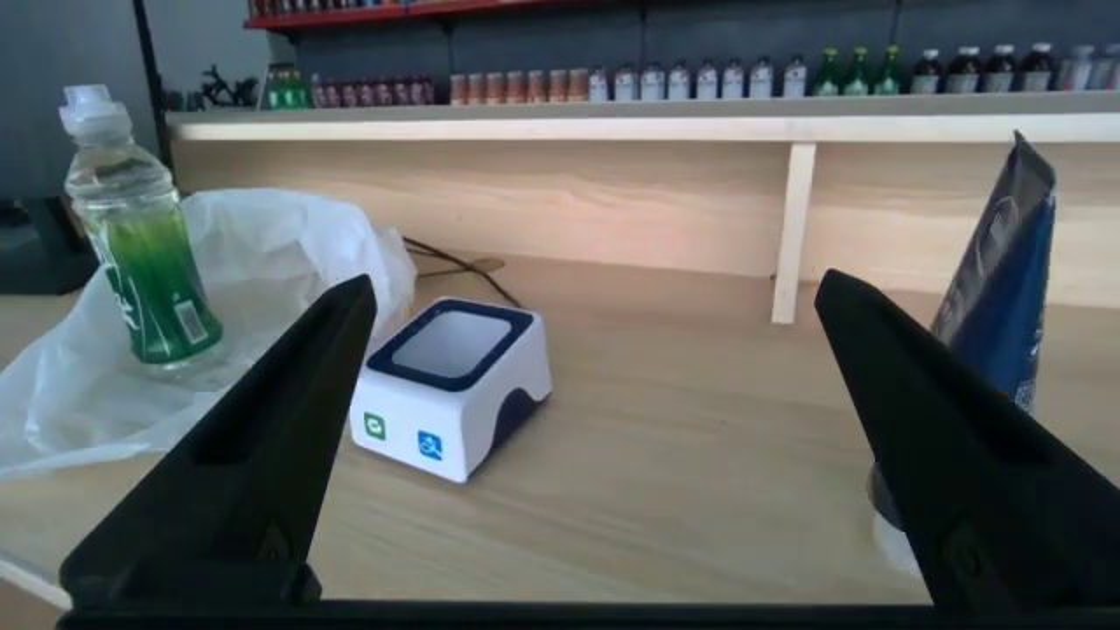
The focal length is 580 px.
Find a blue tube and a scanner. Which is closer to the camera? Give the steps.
Blue tube: pixel (1000, 263), depth ≈ 20.5 cm
Scanner: pixel (445, 389), depth ≈ 35.6 cm
Comparison: 20.5 < 35.6
Closer: blue tube
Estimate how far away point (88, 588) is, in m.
0.060
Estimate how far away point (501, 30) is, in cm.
213.8
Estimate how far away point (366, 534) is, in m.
0.340
